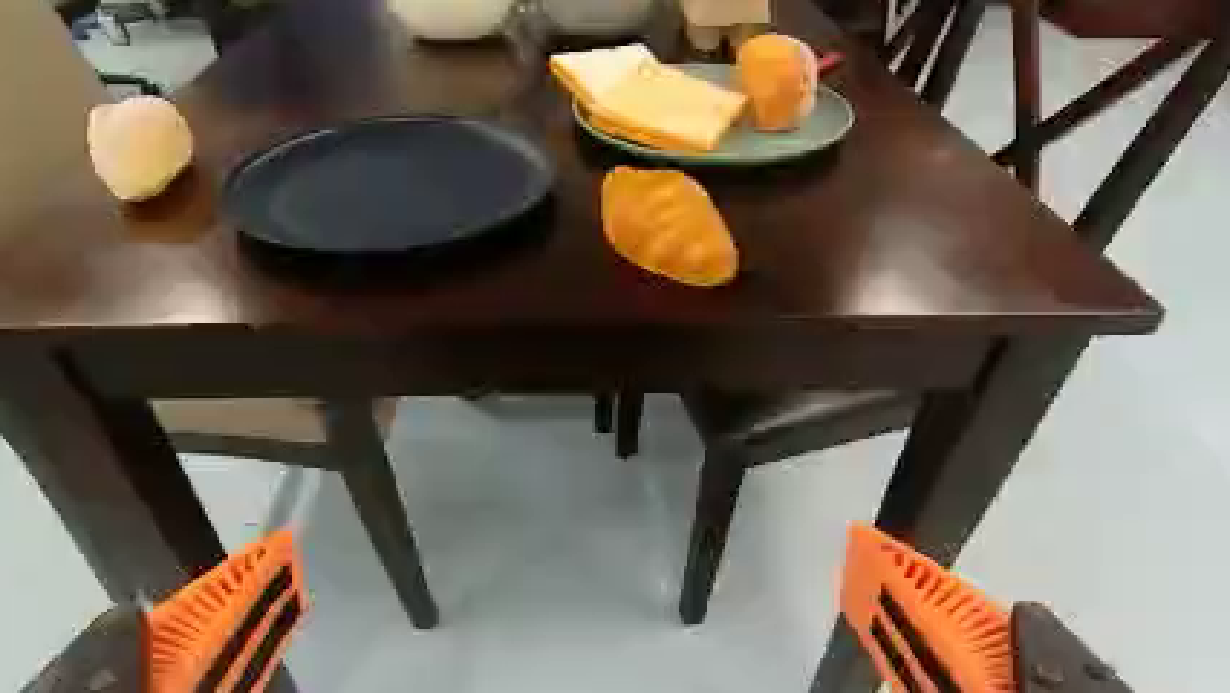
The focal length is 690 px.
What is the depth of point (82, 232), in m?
0.495
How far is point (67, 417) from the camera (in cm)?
45.8
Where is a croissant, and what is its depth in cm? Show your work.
Location: (665, 226)
Edge pixels: (601, 219), (733, 235)
Size in the image = √((733 − 601)² + (235 − 219)²) = 133 px
True size ≈ 8.9 cm
Distance from the camera = focal length × true size ÷ size in the image = 690 × 8.9 ÷ 133 = 46.2 cm
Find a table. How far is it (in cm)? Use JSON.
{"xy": [936, 252], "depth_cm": 47.2}
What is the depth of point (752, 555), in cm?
112.3
